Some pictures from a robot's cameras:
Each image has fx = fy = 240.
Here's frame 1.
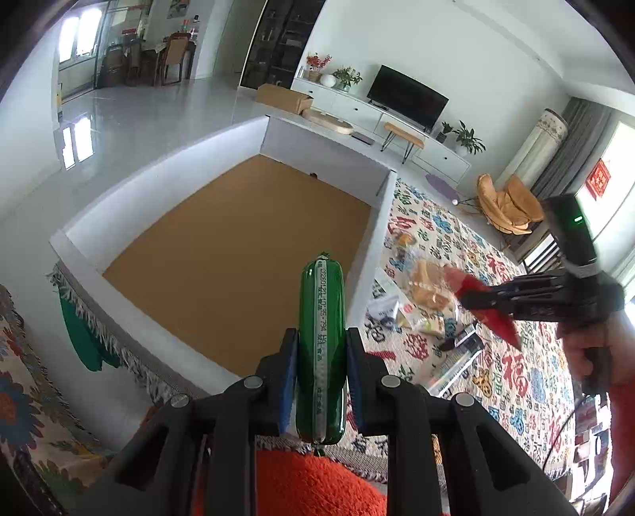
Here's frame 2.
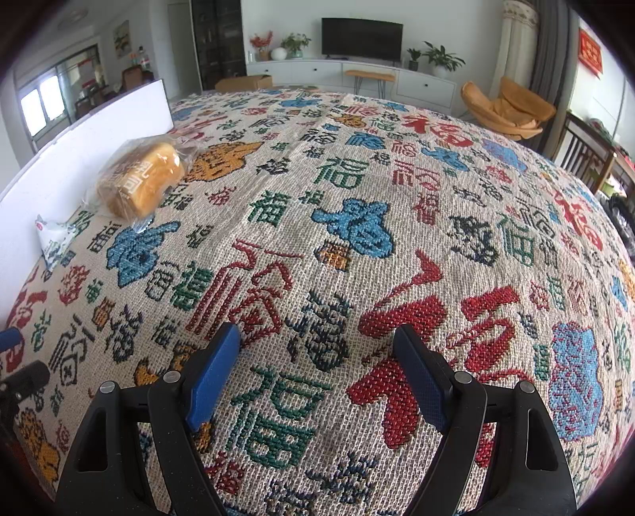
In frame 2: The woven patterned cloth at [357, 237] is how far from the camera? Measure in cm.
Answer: 16.1
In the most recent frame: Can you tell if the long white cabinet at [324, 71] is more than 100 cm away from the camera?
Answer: yes
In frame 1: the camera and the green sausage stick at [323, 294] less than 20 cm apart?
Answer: yes
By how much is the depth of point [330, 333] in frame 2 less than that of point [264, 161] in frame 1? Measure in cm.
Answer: 37.9
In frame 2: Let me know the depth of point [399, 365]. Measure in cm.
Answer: 10.8
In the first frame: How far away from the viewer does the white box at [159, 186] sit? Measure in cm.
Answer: 27.2
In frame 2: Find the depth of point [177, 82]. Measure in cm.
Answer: 290.8
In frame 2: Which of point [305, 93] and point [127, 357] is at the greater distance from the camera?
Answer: point [305, 93]
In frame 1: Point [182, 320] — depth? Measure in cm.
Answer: 24.3
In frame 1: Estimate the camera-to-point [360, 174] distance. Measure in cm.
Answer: 47.9
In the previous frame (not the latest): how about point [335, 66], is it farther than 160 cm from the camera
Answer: yes
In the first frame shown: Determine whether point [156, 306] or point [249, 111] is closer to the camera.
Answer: point [156, 306]
